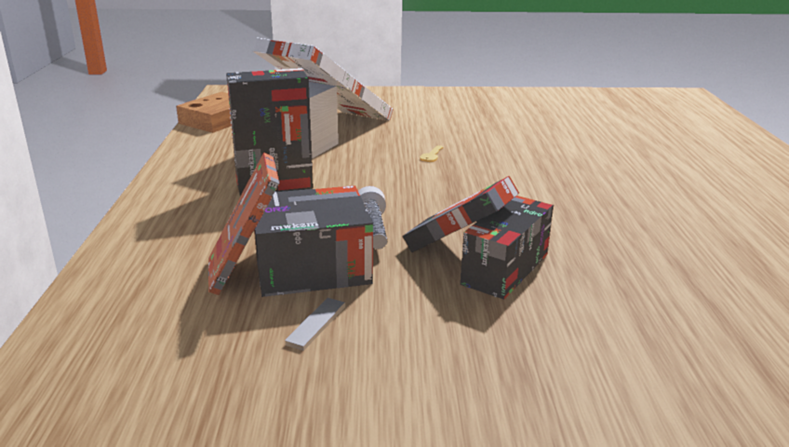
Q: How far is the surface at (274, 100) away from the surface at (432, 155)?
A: roughly 214 mm
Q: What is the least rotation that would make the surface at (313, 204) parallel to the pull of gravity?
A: roughly 90°
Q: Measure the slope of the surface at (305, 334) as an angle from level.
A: roughly 1°
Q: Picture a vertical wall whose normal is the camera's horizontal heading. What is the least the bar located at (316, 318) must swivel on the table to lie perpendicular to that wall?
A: roughly 24°
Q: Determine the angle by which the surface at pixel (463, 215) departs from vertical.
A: roughly 0°
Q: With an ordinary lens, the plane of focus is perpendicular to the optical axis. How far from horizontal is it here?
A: roughly 63°
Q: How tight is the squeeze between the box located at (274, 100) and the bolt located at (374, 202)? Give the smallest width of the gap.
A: roughly 78 mm
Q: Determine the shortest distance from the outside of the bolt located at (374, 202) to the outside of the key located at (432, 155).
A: roughly 147 mm
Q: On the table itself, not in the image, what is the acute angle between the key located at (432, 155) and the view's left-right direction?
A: roughly 67°
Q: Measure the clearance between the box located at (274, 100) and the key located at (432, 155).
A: roughly 136 mm
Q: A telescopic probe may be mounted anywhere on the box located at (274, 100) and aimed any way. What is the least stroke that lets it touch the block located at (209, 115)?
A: roughly 170 mm
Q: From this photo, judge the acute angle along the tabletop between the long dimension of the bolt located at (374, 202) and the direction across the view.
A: roughly 82°
